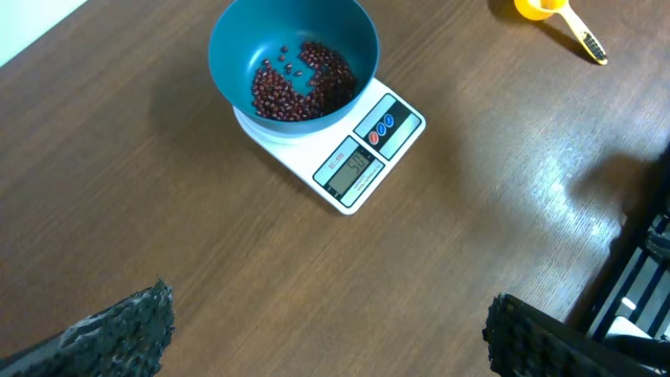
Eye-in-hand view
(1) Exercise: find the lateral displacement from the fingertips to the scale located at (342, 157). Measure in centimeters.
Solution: right 0.8 cm
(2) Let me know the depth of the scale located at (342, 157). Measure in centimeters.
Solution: about 39.2 cm
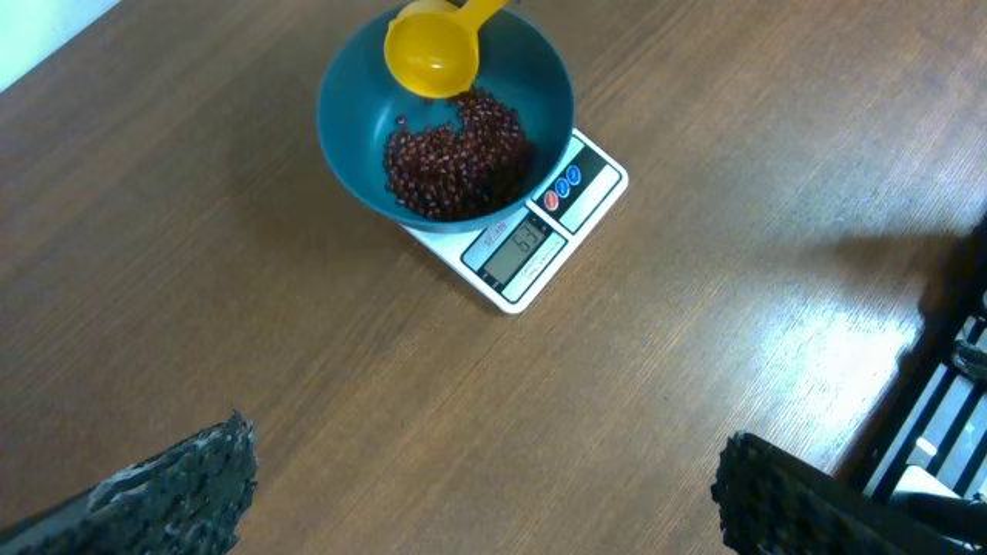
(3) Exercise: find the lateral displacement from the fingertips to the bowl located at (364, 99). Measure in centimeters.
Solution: left 10.2 cm
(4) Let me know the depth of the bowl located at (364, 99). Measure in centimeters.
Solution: about 39.1 cm
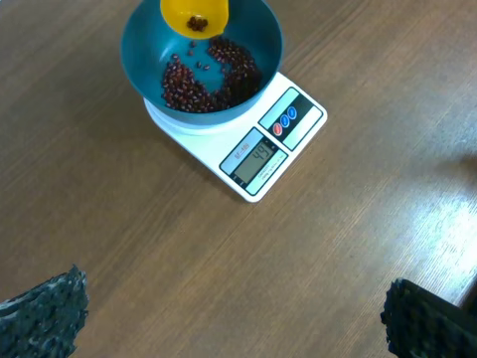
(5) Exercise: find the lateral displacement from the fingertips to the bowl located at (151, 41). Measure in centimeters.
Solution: left 10.5 cm
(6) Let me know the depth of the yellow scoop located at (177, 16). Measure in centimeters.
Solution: about 31.6 cm
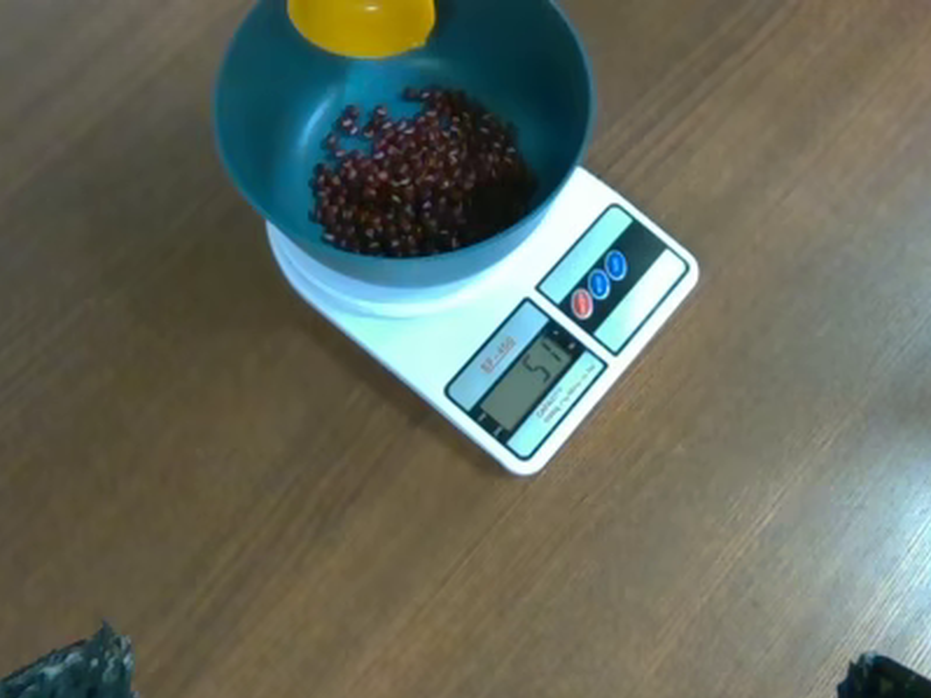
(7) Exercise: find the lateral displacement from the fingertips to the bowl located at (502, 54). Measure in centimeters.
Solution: right 0.3 cm
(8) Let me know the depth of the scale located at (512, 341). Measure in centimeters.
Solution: about 39.1 cm
